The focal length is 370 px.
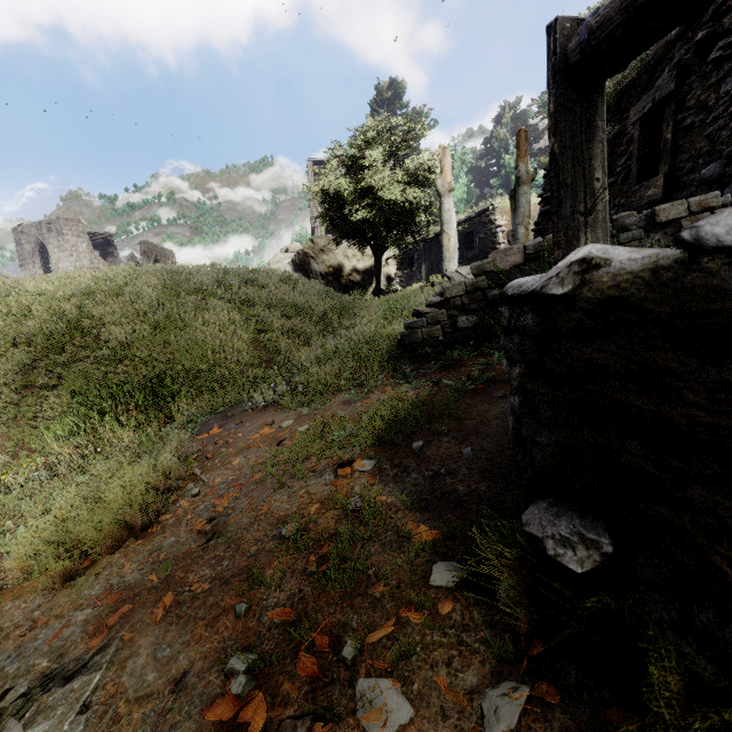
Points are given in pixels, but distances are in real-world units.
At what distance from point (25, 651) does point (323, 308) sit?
800 centimetres

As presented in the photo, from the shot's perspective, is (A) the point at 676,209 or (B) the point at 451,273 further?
(B) the point at 451,273

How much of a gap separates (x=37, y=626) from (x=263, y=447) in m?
1.39

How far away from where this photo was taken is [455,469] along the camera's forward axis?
5.86 ft

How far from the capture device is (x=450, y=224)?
13.3 metres

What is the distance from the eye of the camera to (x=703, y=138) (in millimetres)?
3729

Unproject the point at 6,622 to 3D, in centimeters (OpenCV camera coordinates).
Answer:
(-168, 120, 171)

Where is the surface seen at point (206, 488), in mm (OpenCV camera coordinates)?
(-1052, 810, 2412)

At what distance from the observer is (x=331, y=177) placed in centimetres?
1395

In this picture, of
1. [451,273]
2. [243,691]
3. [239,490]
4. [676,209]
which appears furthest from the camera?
[451,273]

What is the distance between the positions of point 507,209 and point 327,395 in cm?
1551

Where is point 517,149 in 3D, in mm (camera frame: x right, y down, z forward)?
(2041, -2919, 4930)

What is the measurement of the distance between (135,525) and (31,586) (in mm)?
559

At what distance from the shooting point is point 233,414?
4070mm

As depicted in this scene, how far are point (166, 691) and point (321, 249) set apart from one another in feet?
80.8

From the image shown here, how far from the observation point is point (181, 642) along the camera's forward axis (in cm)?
130

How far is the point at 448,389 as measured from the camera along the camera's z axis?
9.11ft

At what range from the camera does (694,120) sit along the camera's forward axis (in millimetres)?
3889

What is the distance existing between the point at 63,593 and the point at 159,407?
10.6 feet

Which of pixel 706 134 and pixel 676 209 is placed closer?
pixel 676 209

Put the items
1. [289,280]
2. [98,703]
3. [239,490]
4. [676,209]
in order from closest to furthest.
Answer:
[98,703] < [239,490] < [676,209] < [289,280]

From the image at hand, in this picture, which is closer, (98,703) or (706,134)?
(98,703)

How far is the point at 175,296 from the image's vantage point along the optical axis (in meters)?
6.48
